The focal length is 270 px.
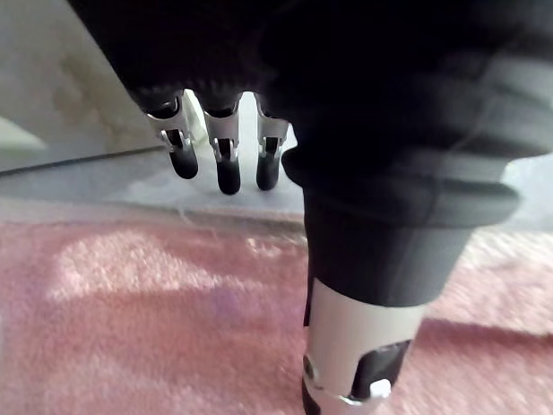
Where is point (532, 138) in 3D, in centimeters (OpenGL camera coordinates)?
(4.6, 1.2, -4.8)

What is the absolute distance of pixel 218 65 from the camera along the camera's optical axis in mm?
68

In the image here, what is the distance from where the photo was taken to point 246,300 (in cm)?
13.7

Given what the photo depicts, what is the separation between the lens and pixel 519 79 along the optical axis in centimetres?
4.2

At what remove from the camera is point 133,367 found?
125 mm

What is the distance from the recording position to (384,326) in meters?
0.063

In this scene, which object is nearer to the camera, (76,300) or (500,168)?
(500,168)

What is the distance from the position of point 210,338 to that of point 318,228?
9.5cm

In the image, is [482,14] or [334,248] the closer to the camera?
[482,14]

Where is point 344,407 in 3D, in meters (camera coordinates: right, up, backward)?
(0.019, -0.057, -0.075)

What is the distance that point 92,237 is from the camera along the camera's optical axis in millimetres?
157

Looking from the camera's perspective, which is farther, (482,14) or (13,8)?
(13,8)

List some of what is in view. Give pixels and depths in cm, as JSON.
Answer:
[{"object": "pink towel", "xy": [148, 325], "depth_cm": 13.4}]

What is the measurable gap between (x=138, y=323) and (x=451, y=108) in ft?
0.499

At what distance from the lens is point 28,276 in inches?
5.87

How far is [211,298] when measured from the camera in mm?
138

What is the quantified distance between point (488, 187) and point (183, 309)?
0.441 ft

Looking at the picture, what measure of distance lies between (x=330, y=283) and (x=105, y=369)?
12.4cm
